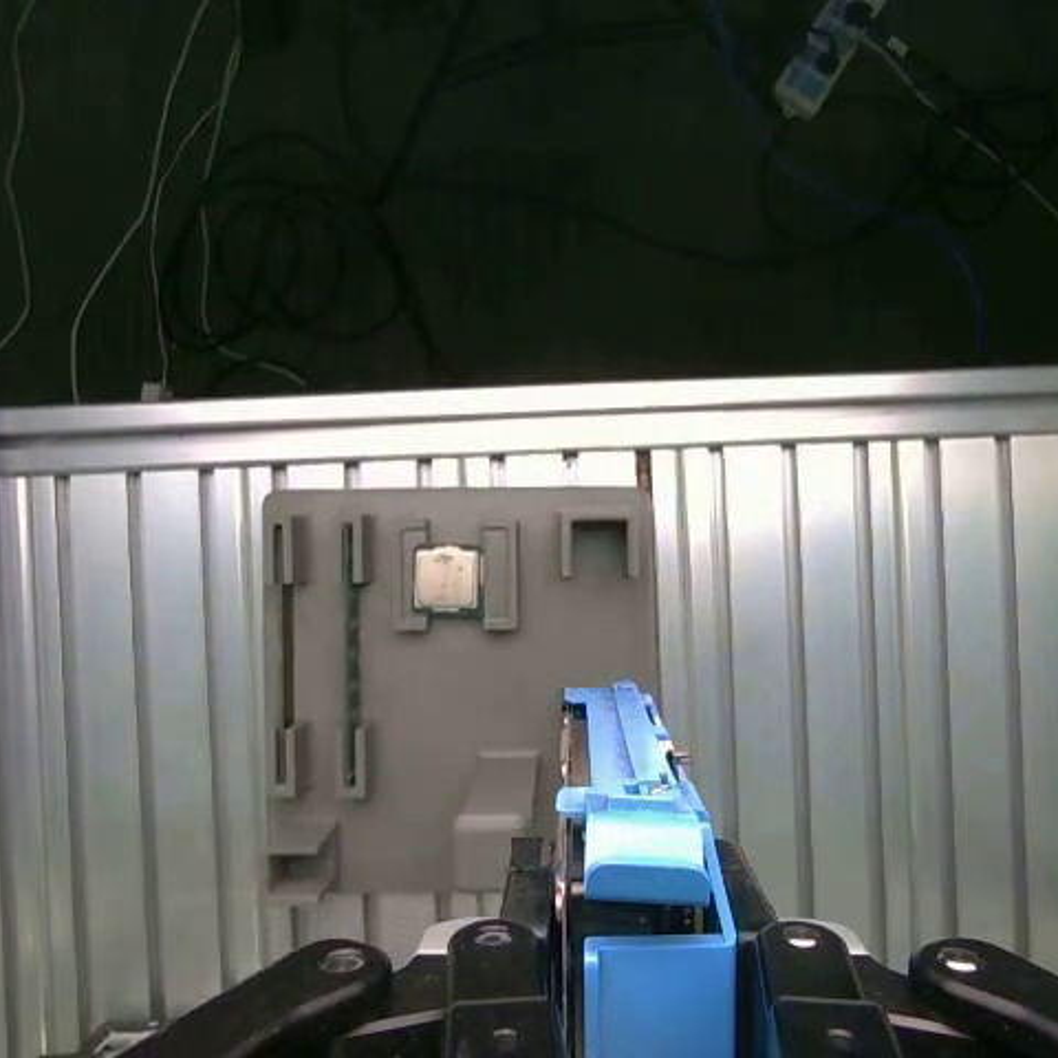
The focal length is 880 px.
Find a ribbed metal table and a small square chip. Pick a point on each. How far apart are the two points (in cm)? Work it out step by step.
Ribbed metal table: pixel (977, 664), depth ≈ 48.1 cm
Small square chip: pixel (450, 578), depth ≈ 45.6 cm
Offset in the image plane ≈ 29.2 cm
Depth offset = 48.1 − 45.6 = 2.5 cm
Straight-line distance = √(offset in the image plane² + depth offset²) = √(29.2² + 2.5²) = 29.3 cm
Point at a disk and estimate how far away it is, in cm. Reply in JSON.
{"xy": [633, 772], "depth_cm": 15.5}
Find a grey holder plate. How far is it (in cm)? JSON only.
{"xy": [384, 730], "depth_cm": 46.6}
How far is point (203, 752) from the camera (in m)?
0.48
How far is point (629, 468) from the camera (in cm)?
47.8
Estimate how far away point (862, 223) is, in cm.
133.3
